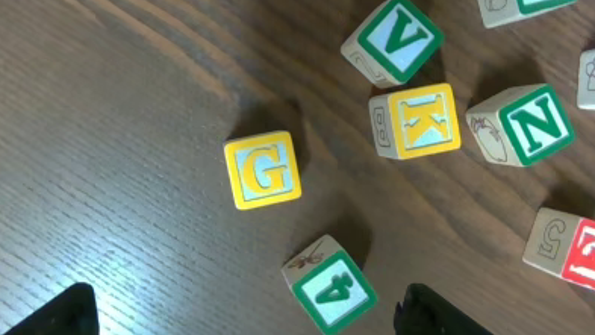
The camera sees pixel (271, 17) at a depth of 24.2 cm.
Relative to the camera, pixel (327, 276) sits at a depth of 22.5 cm.
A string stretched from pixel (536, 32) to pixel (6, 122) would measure 27.2 cm.
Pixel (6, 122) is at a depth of 22.5 cm.
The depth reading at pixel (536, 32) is 26.4 cm.
